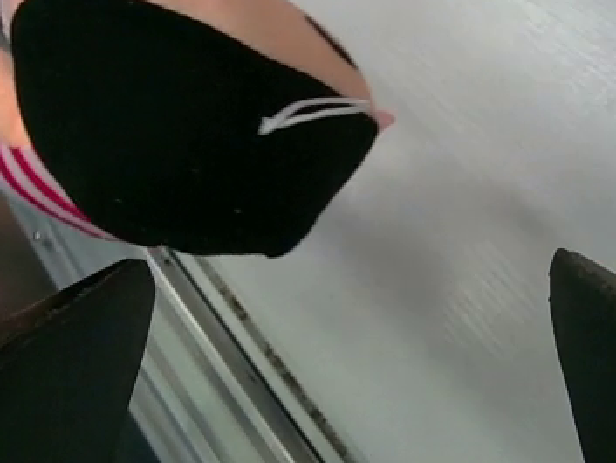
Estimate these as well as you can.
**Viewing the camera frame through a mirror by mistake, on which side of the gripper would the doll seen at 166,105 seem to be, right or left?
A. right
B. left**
A

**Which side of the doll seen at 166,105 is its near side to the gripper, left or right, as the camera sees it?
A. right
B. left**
A

